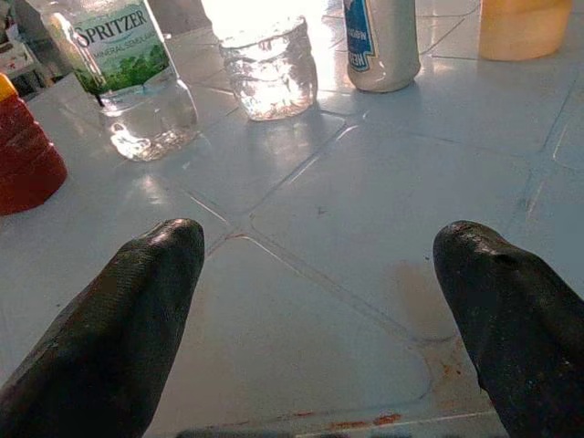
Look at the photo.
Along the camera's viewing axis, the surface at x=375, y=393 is 10 cm out.
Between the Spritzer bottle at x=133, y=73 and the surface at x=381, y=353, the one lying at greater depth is the Spritzer bottle at x=133, y=73.
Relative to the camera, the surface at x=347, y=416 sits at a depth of 10 cm.
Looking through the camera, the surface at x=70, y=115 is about 39 cm away.
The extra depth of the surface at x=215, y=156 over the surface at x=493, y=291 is 17 cm.
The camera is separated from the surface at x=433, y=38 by 32 cm.
